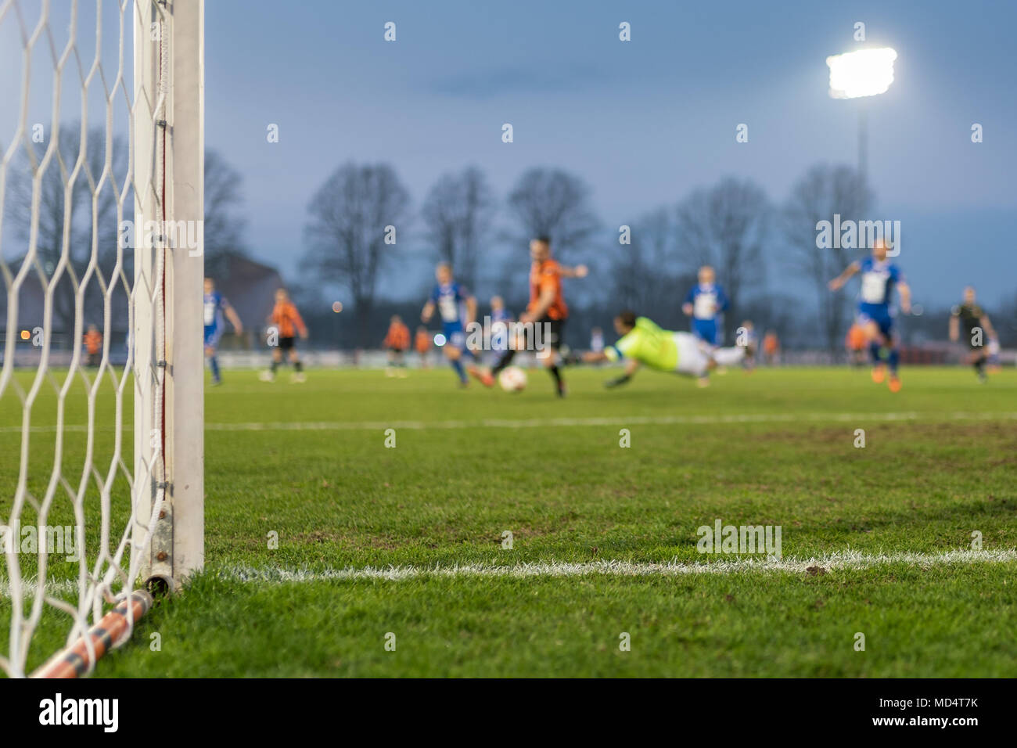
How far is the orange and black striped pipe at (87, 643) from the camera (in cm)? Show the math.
Endpoints: (41, 678), (148, 592)
Actual size ≈ 33.8 cm
Apparent size = √((148 − 41)² + (678 − 592)²) = 137 px
Focal length ≈ 790 px
Distance = focal length × actual size / apparent size = 790 × 33.8 / 137 = 194.9 cm
